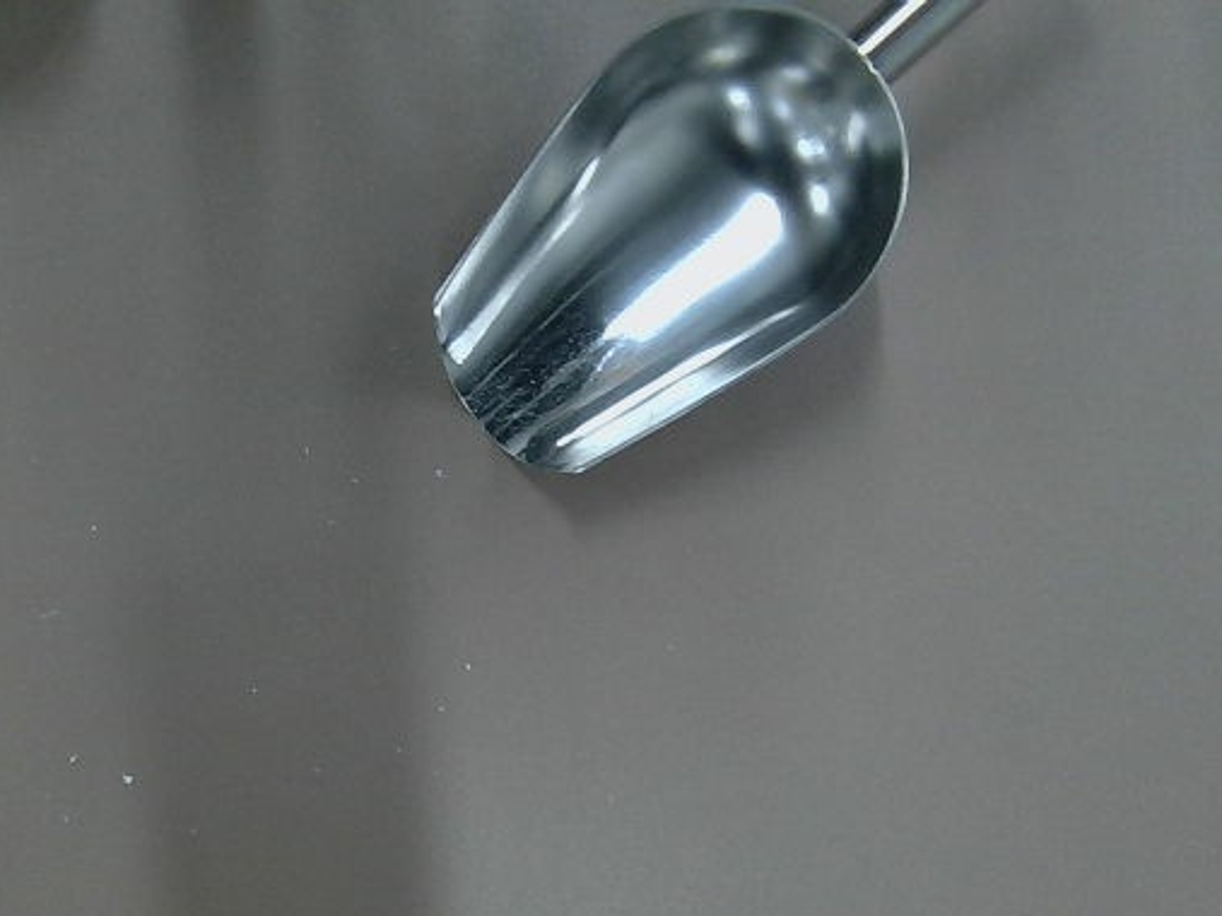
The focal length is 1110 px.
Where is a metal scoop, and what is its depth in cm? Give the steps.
Position in the image: (680, 235)
Opposite edges: (588, 92), (839, 310)
Size in pixels = sqrt((839 - 588)^2 + (310 - 92)^2) = 332 px
Real size: about 9.5 cm
Depth = focal length * real size / size in pixels = 1110 * 9.5 / 332 = 31.8 cm
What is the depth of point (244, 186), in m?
0.361
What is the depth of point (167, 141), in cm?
36.3
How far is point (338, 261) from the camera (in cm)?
35.9
